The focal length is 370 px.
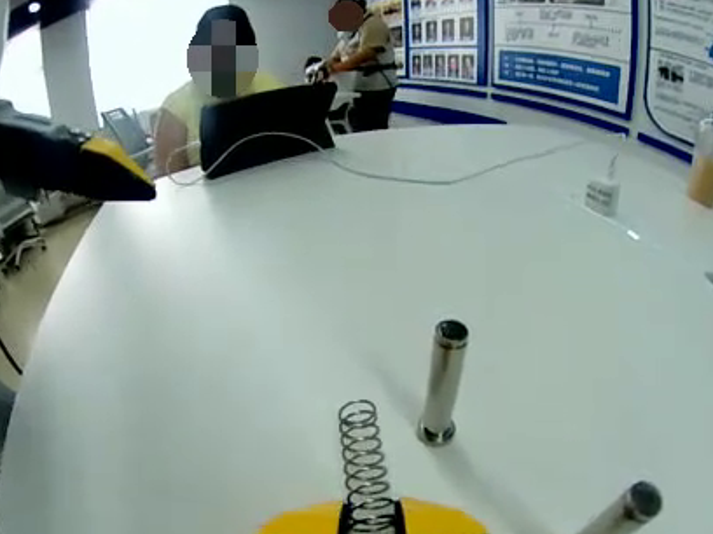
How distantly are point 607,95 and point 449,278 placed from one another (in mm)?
2261

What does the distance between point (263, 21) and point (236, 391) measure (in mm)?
4730

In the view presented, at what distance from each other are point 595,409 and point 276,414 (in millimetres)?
156

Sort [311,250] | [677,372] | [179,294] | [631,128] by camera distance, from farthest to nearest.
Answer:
[631,128], [311,250], [179,294], [677,372]

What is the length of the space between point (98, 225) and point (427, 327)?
484 millimetres

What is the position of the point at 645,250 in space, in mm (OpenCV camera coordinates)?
(286, -30, 286)

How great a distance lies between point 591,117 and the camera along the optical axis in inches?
71.67

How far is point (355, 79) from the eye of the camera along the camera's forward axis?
2184 mm

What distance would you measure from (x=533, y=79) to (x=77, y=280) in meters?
2.723

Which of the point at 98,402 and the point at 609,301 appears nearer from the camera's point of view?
the point at 98,402

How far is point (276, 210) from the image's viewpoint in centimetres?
38.1

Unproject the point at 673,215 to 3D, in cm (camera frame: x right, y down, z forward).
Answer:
(45.3, -10.0, 38.5)

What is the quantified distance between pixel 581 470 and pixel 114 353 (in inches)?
10.71

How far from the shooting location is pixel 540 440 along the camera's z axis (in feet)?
0.437

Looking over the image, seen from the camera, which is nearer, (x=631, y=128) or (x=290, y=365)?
(x=290, y=365)

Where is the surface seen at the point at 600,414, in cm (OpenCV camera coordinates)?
(11.9, 6.7, 13.9)

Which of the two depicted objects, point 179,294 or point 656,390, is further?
point 179,294

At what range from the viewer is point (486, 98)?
2617 millimetres

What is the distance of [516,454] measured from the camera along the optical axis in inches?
5.08

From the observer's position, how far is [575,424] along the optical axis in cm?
13.7

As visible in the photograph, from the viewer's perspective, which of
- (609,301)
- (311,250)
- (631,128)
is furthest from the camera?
(631,128)

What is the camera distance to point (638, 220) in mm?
352

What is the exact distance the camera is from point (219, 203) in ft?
1.399
